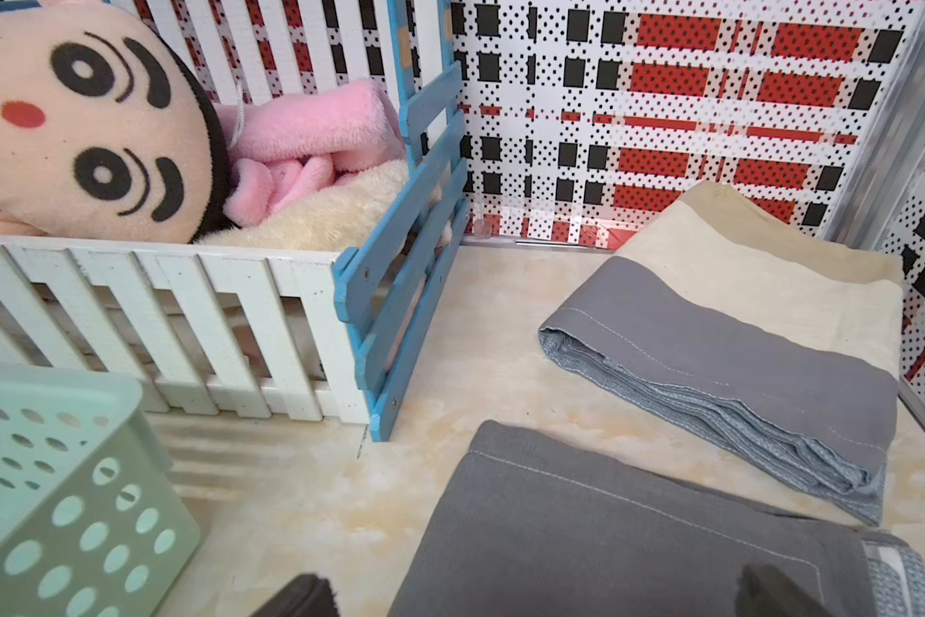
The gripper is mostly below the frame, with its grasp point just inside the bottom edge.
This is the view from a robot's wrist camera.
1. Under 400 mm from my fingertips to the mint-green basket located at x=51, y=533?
yes
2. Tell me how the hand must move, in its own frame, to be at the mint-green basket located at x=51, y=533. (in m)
0.153 m left, 0.022 m down, 0.038 m forward
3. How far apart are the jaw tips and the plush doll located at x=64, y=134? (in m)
0.289 m
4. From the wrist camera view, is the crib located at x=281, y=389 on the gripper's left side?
yes
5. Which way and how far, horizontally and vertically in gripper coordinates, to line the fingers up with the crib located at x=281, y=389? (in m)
0.144 m left, 0.041 m down
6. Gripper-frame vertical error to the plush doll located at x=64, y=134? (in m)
0.084 m up
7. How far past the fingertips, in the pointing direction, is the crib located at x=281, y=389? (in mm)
156 mm
